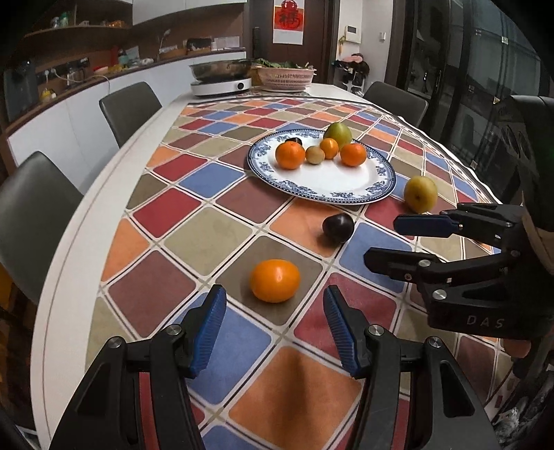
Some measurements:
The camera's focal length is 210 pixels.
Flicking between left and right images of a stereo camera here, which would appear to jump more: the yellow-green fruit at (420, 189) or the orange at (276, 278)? the orange
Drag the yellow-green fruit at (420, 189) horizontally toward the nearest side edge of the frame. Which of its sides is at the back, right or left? left
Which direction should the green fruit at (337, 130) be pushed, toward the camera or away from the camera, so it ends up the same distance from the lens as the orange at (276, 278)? toward the camera
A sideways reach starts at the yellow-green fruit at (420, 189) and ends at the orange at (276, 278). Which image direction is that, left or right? left
